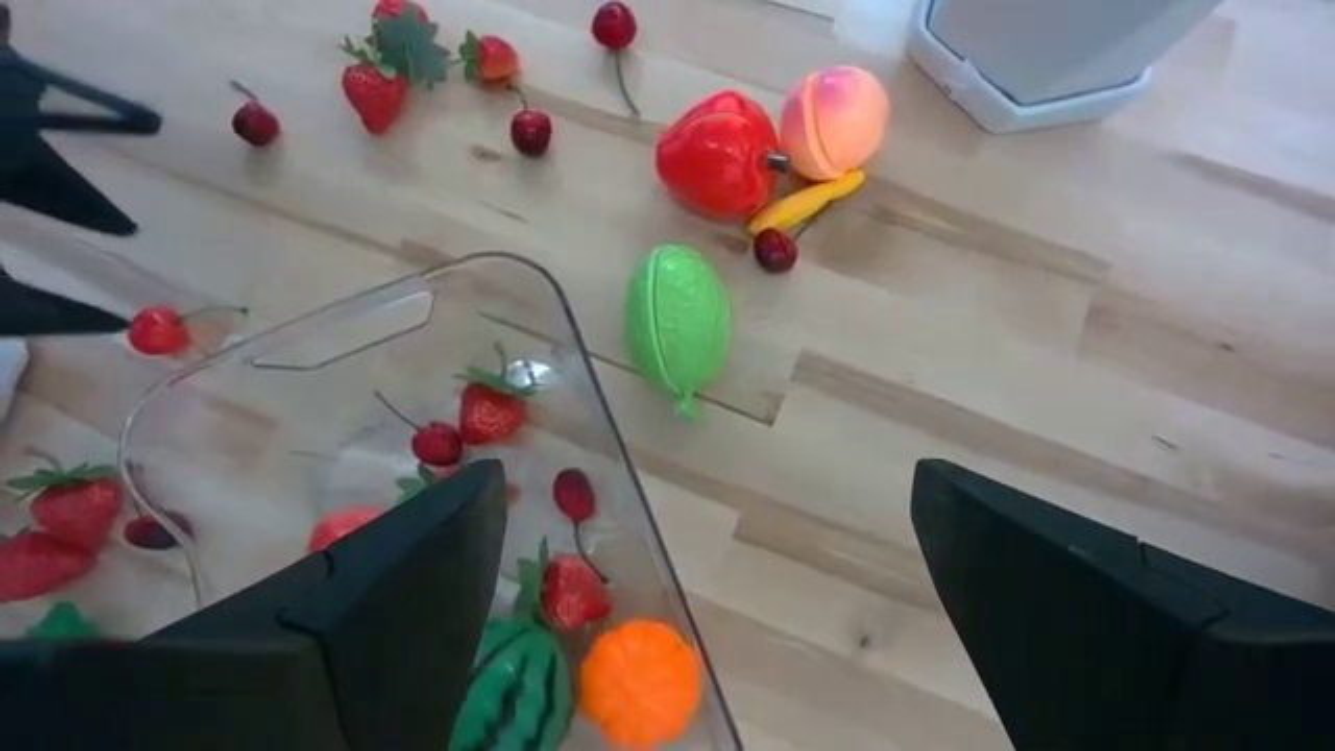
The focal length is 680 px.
[request] Along the image's horizontal, which way should someone push the peach to move it toward the leafy red strawberry at <76, 503>, right or left?
1: right
2: left
[reply] 2
[request] Would the red fruit at <44, 562> be on the left or right hand side of a person facing the camera head-on?
1: left
2: right
[reply] 2
[request] Would a right-to-left scan of this photo reach the leafy red strawberry at <76, 503> before the green fruit at <678, 309>?
1: yes
2: no
[reply] 2
[request] If this photo were flipped upside down, would the peach appear below the striped melon ball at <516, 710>?
1: no
2: yes
[reply] 2
